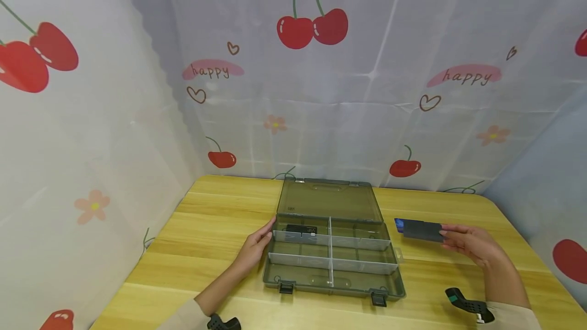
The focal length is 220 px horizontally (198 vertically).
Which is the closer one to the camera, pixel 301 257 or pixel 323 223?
pixel 301 257

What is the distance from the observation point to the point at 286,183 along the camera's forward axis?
2.490 feet

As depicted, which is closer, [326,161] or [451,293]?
[451,293]

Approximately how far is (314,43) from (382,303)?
61.8 cm

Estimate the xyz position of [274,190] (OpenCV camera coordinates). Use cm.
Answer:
(-5.9, 9.8, 74.8)

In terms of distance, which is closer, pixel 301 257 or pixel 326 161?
pixel 301 257

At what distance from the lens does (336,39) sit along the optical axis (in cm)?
46.9

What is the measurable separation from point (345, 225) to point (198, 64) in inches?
23.73

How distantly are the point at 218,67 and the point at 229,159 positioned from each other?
0.332 m

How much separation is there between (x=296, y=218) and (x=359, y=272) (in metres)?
0.218

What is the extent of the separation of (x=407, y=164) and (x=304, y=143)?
0.337m

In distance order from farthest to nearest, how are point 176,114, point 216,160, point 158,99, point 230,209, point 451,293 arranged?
point 216,160 → point 230,209 → point 176,114 → point 158,99 → point 451,293

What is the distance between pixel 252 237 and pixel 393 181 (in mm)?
514

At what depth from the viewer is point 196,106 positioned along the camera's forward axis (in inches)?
24.55

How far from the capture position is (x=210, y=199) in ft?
2.333

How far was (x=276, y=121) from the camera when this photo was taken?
63.6 cm

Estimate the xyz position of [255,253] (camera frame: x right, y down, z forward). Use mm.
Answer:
(-81, 222, 496)

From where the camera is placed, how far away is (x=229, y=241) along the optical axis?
0.593 metres

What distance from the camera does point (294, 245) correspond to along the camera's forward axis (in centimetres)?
57.4

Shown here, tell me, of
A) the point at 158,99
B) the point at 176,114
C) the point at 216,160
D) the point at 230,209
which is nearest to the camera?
the point at 158,99

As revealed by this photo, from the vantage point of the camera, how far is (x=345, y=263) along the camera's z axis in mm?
514

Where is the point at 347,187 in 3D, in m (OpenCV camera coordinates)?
(0.192, 0.087, 0.748)

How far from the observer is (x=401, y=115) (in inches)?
22.74
